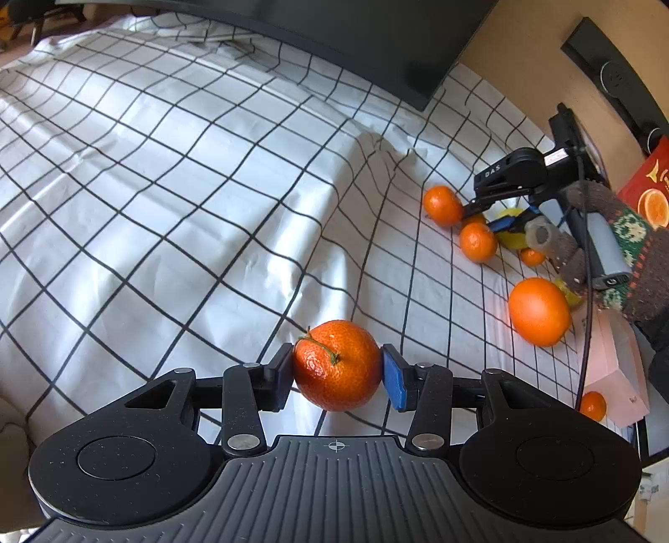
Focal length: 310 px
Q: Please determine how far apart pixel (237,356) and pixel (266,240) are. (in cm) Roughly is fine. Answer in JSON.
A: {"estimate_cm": 8}
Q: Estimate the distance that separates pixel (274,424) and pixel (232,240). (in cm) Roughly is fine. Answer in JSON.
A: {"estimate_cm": 12}
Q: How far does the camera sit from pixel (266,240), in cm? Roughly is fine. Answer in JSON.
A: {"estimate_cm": 22}
